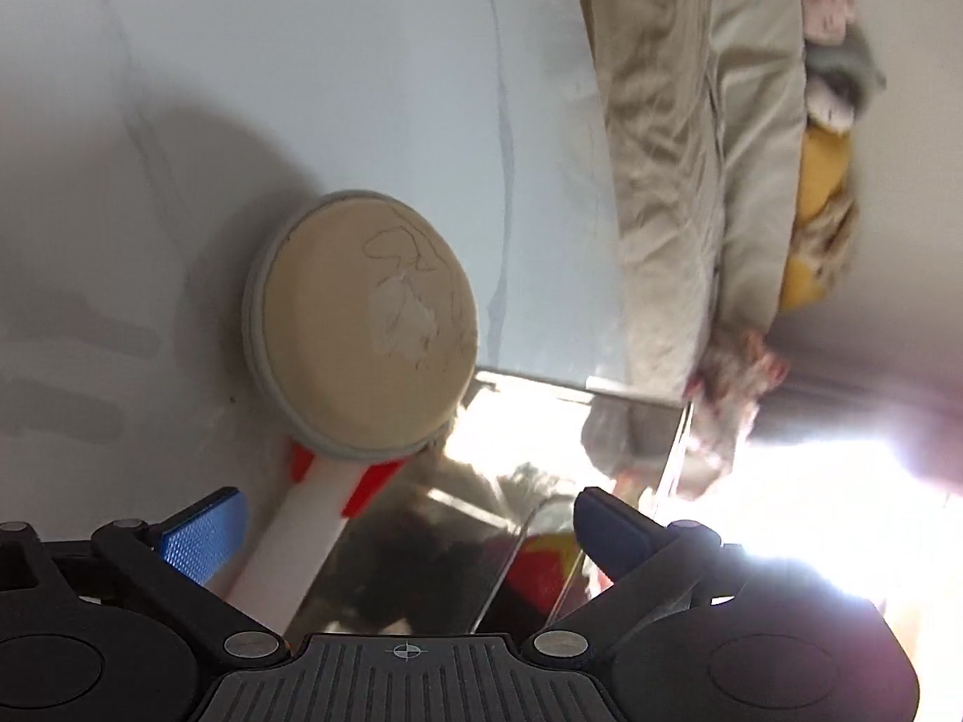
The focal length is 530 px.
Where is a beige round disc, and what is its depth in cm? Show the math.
Location: (370, 324)
Opposite edges: (363, 450), (376, 197)
Size in pixels = sqrt((376 - 363)^2 + (450 - 197)^2) = 253 px
Physical size: about 8.1 cm
Depth = focal length * physical size / size in pixels = 530 * 8.1 / 253 = 17.0 cm
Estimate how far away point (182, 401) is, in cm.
15.5
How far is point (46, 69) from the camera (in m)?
0.093
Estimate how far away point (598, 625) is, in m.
0.067
